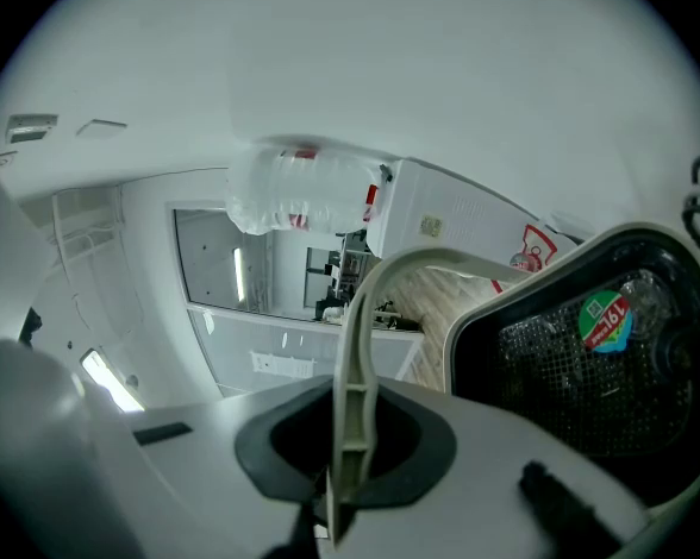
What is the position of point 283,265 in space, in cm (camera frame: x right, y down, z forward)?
(-175.2, -37.0, 463.4)

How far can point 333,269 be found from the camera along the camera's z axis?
4.795 m

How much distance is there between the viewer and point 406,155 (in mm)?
394

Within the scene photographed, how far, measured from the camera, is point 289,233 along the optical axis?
436.8cm

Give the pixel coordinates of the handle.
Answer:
[360, 328]

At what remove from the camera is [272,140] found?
418 millimetres

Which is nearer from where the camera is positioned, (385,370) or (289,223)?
(289,223)

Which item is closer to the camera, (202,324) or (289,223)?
(289,223)

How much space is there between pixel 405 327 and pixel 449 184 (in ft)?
5.083

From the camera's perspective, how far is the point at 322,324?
1.558m

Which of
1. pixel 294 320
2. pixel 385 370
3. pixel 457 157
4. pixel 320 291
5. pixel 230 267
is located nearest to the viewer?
pixel 457 157

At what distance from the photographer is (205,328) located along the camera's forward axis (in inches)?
60.17

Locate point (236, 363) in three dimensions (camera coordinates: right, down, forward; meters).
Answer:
(-1.292, 0.937, 1.731)

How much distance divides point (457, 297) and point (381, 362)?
1028 millimetres

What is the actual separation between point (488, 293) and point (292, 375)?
6.565ft

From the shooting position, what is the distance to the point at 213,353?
1.672m

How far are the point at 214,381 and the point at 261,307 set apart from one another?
284.3 cm

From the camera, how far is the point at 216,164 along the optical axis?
75.4 centimetres
